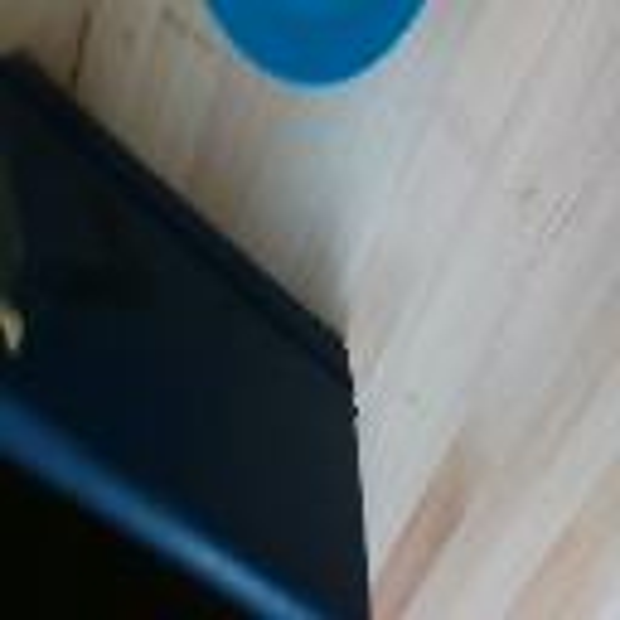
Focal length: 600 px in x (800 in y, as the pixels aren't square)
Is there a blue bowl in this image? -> yes
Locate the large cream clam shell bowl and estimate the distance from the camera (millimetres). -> not visible
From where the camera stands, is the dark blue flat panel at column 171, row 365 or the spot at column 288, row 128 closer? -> the dark blue flat panel at column 171, row 365
